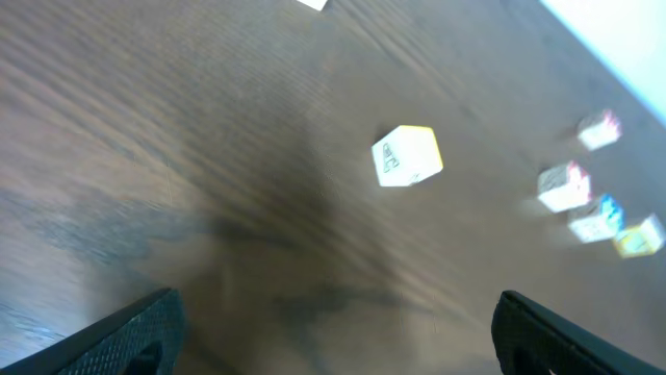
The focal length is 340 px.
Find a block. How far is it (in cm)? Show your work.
Location: (406, 152)
Edge pixels: (375, 164), (438, 146)
Span in pixels = sqrt((438 - 375)^2 + (164 - 146)^2) = 66 px
Real span: about 4.2 cm
Distance from the camera = focal length * real span / span in pixels = 340 * 4.2 / 66 = 21.6 cm
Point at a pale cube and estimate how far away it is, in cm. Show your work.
Location: (639, 241)
Edge pixels: (633, 225), (648, 254)
Span in pixels = sqrt((648 - 633)^2 + (254 - 225)^2) = 33 px
Real span: about 3.4 cm
Distance from the camera = focal length * real span / span in pixels = 340 * 3.4 / 33 = 35.0 cm
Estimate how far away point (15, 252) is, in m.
0.128
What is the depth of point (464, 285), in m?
0.236
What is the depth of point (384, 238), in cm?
21.5
